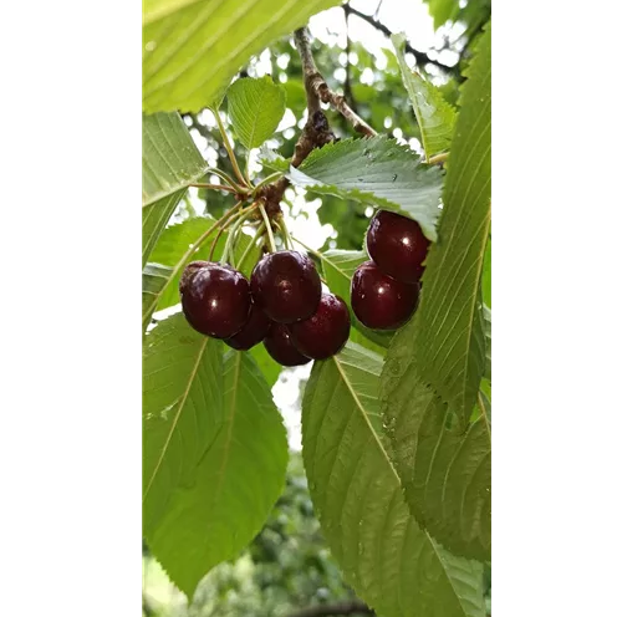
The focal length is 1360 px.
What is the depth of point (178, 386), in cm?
46.6
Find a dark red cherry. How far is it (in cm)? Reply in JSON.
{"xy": [217, 300], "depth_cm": 41.1}
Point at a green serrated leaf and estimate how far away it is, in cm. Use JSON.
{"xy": [460, 255], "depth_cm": 37.7}
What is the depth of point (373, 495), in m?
0.474
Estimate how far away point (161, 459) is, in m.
0.462
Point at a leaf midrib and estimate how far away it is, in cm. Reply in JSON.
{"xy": [399, 495], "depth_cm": 47.4}
